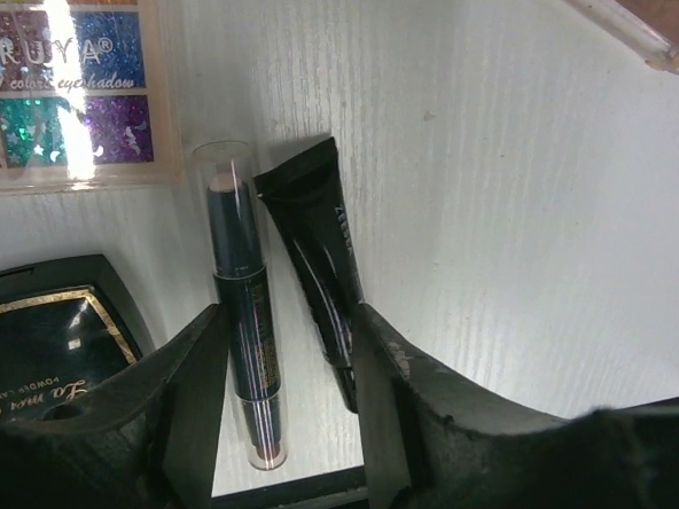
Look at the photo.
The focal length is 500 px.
Compared with the surface at column 33, row 49, is the surface at column 587, row 218 closer to the camera? (yes/no) -> no
What's the depth of the surface at column 82, row 359 in this frame? -> 137 mm
From this vantage point, how far off is the surface at column 582, row 383? -> 234 mm
Pick the farther one: the surface at column 666, row 198 or the surface at column 163, row 219. -> the surface at column 666, row 198
Distance from the surface at column 666, row 198 to the surface at column 587, row 218? -> 33 mm
depth of the surface at column 490, row 98 -> 155 mm
